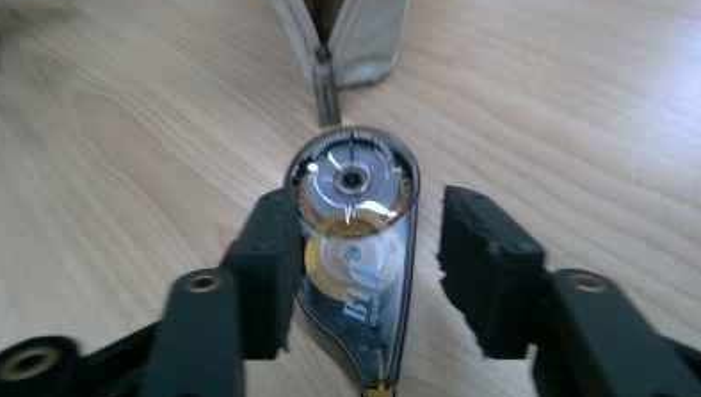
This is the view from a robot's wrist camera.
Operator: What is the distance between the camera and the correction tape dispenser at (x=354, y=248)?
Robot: 4.2 inches
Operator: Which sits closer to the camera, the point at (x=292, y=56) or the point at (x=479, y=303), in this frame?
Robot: the point at (x=479, y=303)
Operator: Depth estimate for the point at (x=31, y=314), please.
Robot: 5.4 inches
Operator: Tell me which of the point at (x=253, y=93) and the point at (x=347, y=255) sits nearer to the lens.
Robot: the point at (x=347, y=255)
